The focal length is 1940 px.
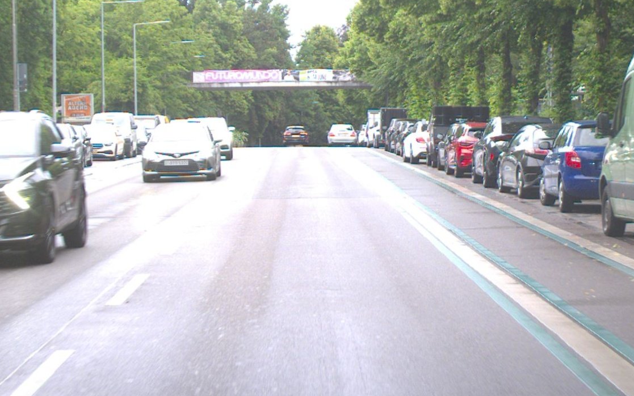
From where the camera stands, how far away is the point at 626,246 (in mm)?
23823

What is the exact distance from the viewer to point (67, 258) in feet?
68.2

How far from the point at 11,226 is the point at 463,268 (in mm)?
4734

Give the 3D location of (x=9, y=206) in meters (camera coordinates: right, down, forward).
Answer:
(-3.22, 0.09, 20.32)

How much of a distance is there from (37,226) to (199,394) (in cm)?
982

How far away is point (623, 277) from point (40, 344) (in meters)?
7.57

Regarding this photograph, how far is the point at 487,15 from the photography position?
7135cm

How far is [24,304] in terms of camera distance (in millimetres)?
15950

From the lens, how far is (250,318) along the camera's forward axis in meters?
14.8

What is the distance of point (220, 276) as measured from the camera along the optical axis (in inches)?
735

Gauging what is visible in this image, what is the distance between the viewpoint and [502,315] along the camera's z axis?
50.2 ft

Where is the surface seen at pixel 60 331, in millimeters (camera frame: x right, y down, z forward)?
(-1824, 938, 13830)

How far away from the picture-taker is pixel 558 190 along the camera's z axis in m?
34.4

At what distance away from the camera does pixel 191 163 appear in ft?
158

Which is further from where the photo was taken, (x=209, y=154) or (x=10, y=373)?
(x=209, y=154)

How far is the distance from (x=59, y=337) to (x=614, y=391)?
422 centimetres

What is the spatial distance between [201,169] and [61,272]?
28806 millimetres

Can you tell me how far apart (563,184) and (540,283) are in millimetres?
16217

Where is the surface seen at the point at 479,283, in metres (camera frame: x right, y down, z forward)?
(1.53, 0.79, 18.26)
